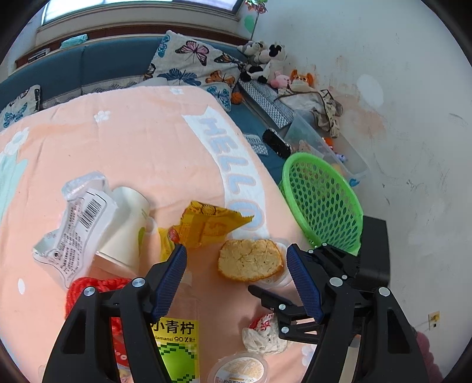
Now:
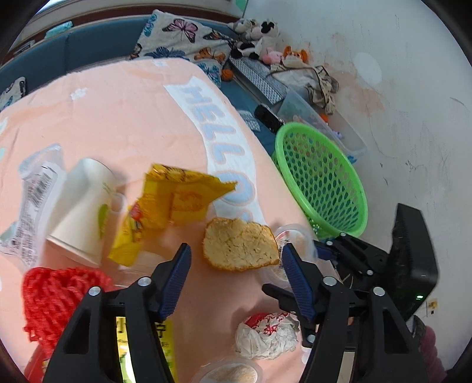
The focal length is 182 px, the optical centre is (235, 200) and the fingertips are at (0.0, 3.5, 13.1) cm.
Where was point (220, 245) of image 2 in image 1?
[234, 262]
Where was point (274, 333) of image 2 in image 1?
[269, 327]
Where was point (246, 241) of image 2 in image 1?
[256, 256]
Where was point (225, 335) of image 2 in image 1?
[238, 333]
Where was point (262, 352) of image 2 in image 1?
[271, 347]
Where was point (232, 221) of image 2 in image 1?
[241, 241]
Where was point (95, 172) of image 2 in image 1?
[134, 200]
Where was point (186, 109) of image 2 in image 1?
[204, 141]
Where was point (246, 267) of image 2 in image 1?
[258, 277]
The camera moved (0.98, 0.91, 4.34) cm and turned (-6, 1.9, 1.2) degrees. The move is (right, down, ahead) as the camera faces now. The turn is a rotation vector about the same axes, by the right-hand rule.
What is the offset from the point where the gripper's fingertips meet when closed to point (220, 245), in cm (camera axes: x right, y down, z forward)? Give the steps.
Match in image 1: (234, 262)
Lens distortion: small
With the camera's turn undone = (234, 262) rotated by (6, -1.9, -1.2) degrees = (229, 241)
Disparity in x = 229 - 220 = 9 px, too small to triangulate
Depth ≈ 17.2 cm
Right of the camera = (x - centre x) * depth / focal length = (220 - 235) * 17.2 / 182 = -1.4 cm
Down from the camera = (y - centre y) * depth / focal length = (245 - 200) * 17.2 / 182 = 4.3 cm
Offset = (right, down, depth) - fingertips = (-1.4, 4.3, 17.2) - (0.0, 3.5, 13.1) = (-1.4, 0.8, 4.1) cm
Between the fingers? no
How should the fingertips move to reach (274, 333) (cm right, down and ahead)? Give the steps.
Match in image 1: (269, 327)
Lens distortion: too large to triangulate
Depth ≈ 12.1 cm
Right of the camera ≈ 3.3 cm
Down from the camera ≈ 11.3 cm
Offset = (right, down, depth) - fingertips = (3.3, 11.3, 12.1) - (0.0, 3.5, 13.1) = (3.3, 7.8, -1.0) cm
Between the fingers? no
